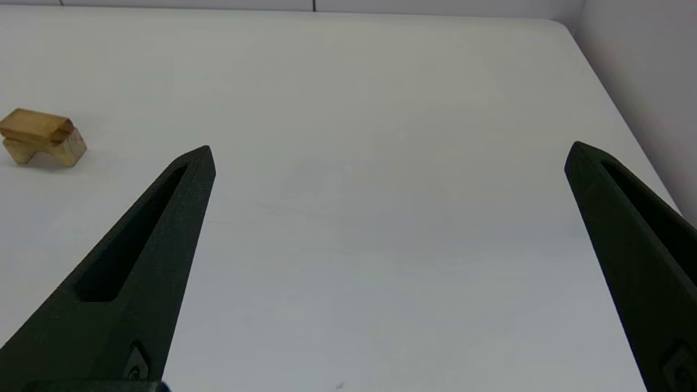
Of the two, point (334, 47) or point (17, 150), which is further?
point (334, 47)

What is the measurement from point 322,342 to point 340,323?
0.062 ft

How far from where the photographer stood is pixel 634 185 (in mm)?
103

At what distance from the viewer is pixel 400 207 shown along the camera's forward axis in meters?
0.399

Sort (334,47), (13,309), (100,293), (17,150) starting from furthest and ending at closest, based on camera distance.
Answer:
(334,47)
(17,150)
(13,309)
(100,293)

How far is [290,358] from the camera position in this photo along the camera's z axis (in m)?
0.304

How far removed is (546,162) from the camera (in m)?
0.442

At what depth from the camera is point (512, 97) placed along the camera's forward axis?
0.521 meters

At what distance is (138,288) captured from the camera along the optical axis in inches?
3.13

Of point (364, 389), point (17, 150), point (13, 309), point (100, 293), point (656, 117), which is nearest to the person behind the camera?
point (100, 293)

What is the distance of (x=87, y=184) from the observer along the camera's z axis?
1.371ft

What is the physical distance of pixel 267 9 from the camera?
680mm

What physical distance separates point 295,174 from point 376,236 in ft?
0.340

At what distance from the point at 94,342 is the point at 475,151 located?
0.421 meters

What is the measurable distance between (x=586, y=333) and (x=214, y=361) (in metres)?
0.251

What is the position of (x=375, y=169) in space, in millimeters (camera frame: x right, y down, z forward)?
(25, -25, 433)

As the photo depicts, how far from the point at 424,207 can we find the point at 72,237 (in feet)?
0.965

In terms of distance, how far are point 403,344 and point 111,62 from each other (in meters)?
0.506

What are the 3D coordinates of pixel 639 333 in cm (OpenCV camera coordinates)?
(5.9, 2.8, 9.4)

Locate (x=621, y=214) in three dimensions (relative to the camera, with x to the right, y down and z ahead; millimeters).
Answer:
(59, 4, 100)

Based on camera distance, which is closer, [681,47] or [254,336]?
[254,336]

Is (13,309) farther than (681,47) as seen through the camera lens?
No

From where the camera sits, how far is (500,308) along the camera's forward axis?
0.330m
